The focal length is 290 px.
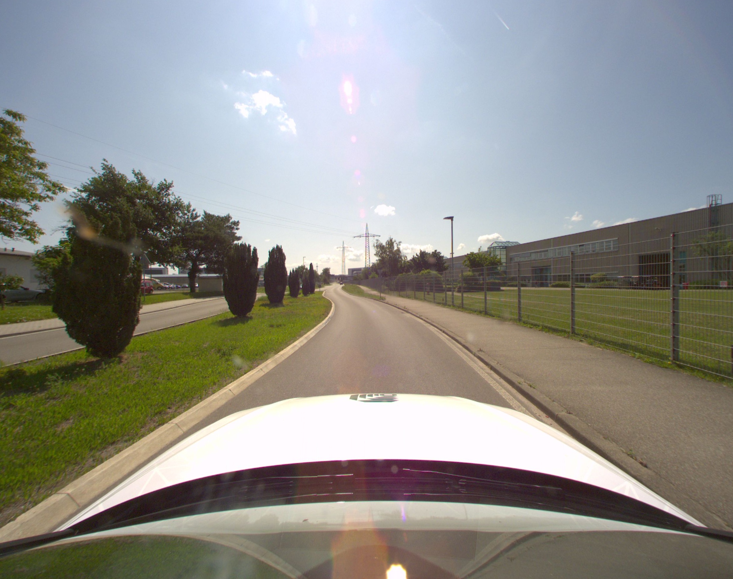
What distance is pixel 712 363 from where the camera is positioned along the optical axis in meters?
4.25

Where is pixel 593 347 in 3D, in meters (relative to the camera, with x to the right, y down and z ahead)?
(4.80, 1.20, 6.08)

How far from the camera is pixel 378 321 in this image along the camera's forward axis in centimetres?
1218

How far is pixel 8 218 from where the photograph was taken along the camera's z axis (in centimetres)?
1364

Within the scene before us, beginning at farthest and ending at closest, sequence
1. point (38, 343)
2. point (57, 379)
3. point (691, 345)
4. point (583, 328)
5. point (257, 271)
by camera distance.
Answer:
point (257, 271)
point (38, 343)
point (583, 328)
point (691, 345)
point (57, 379)

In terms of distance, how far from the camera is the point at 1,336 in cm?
867

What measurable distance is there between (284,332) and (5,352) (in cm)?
633

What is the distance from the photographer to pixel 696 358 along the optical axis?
4.60 m

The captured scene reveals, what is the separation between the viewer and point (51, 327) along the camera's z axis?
10.6m

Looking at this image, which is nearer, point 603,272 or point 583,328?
point 603,272

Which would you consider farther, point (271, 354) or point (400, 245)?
point (400, 245)

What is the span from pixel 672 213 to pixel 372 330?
5238cm

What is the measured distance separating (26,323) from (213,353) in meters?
10.9

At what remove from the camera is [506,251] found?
7928 cm

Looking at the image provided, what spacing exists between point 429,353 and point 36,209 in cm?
2301

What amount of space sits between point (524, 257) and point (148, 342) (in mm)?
75290

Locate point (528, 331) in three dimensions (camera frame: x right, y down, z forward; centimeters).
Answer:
(462, 117, 818)

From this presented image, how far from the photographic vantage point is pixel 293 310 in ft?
50.1

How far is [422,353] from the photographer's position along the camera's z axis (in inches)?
251

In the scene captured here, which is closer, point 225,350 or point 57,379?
point 57,379

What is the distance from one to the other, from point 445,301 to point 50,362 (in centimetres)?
1581

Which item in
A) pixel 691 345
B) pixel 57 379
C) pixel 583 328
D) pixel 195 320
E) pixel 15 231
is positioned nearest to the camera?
pixel 57 379

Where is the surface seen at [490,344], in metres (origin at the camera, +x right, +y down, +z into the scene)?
(2.92, 1.26, 6.80)
